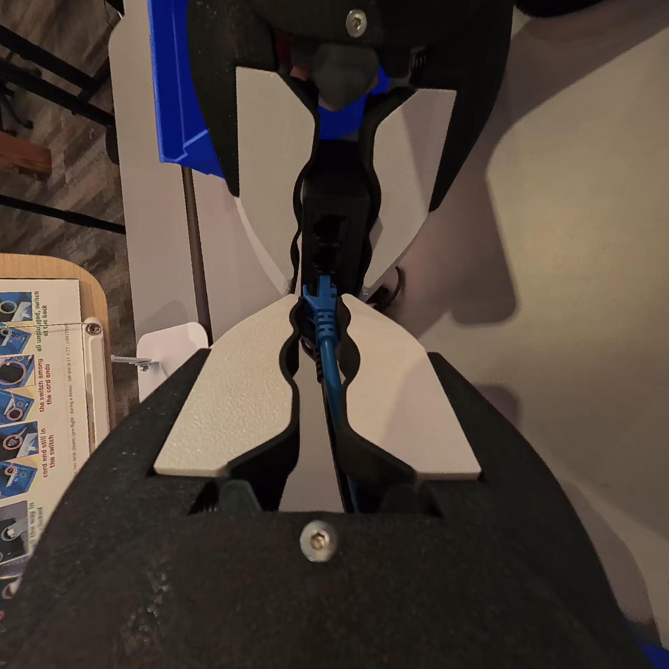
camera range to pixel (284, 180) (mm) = 114
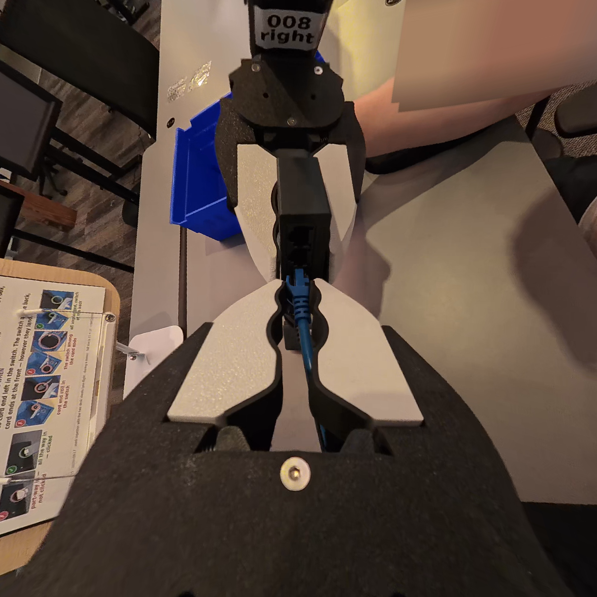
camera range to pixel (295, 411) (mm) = 357
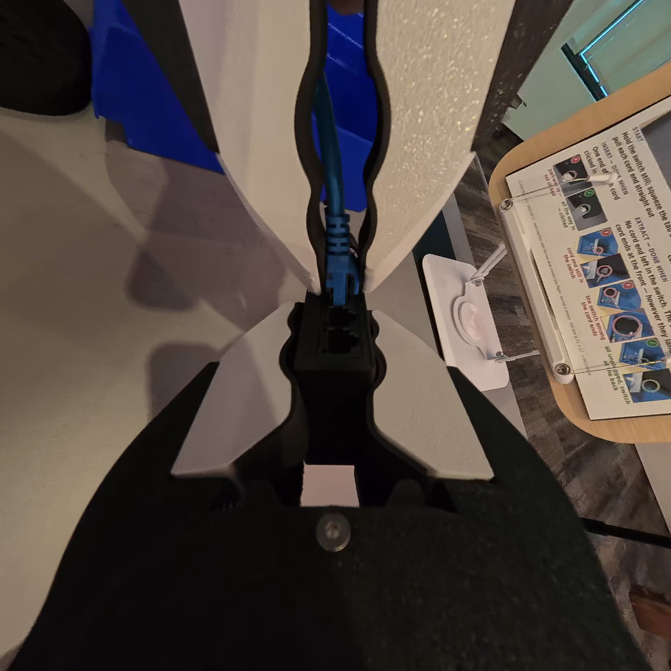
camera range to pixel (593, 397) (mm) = 277
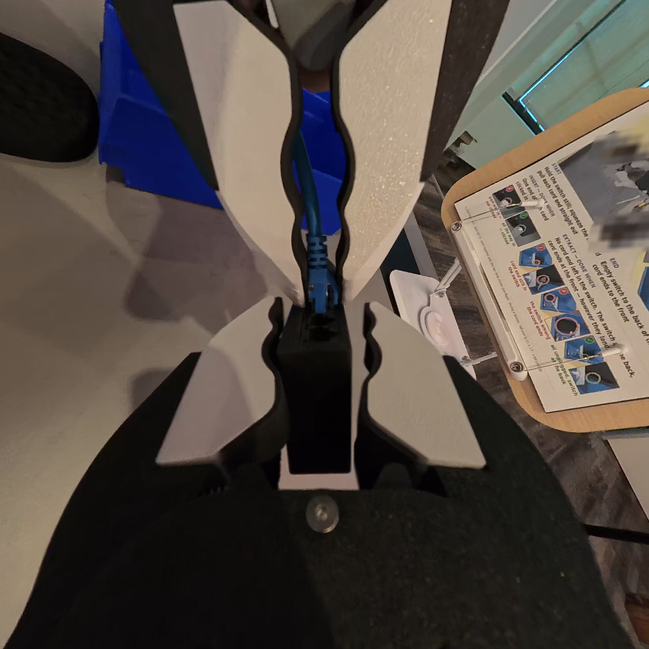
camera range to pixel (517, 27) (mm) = 2212
